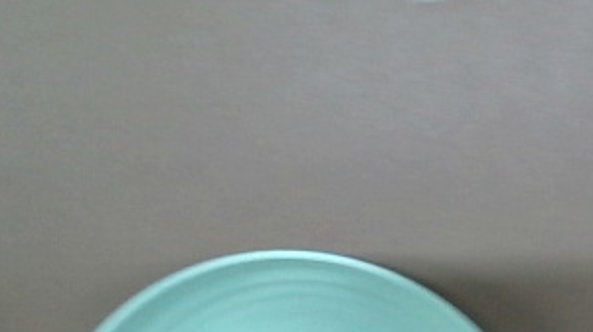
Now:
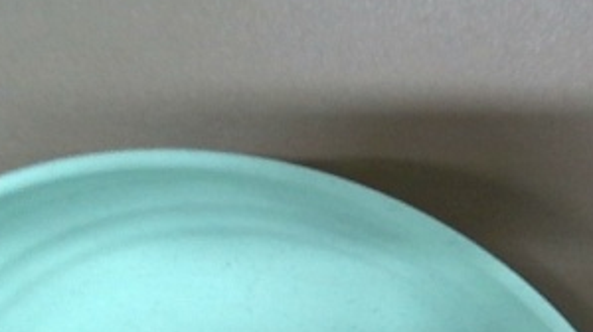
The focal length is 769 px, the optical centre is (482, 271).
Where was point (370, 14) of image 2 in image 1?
[372, 182]
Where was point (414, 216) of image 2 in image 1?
[396, 280]
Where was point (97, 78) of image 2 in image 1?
[231, 219]
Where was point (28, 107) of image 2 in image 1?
[194, 235]
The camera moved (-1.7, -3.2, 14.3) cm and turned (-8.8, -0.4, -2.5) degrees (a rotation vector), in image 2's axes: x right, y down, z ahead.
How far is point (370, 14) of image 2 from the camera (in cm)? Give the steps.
Same point in image 1: (372, 182)
Lens distortion: small
With the camera's turn undone = (372, 182) rotated by (8.8, 0.4, 2.5) degrees = (381, 55)
Parallax in y = 55 - 14 = 41 px
Pixels from centre = 55 - 271 = -216 px
Depth = (focal length * move down - pixels from centre * move ahead) / parallax = (769 * (-3.2) - (-216) * 14.3) / 41 = (-2460.8 - (-3088.8)) / 41 = 628 / 41 = 15.3 cm
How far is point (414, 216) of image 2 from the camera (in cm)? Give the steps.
Same point in image 1: (396, 280)
Lens distortion: small
With the camera's turn undone = (396, 280) rotated by (8.8, 0.4, 2.5) degrees = (403, 158)
Parallax in y = 158 - 216 = -58 px
Pixels from centre = 158 - 271 = -113 px
Depth = (focal length * move down - pixels from centre * move ahead) / parallax = (769 * (-3.2) - (-113) * 14.3) / (-58) = (-2460.8 - (-1615.9)) / (-58) = -844.9 / (-58) = 14.6 cm
